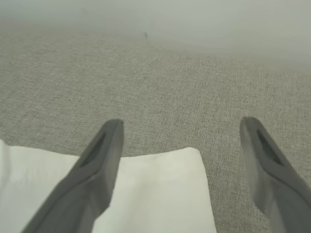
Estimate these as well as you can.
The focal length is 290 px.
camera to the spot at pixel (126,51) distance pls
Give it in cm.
25.7cm
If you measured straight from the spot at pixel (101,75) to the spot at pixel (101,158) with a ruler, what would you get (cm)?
14.8cm
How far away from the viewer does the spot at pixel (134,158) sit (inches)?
6.8in
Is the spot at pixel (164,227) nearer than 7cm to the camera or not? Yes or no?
no
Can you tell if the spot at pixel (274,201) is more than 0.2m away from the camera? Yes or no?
no
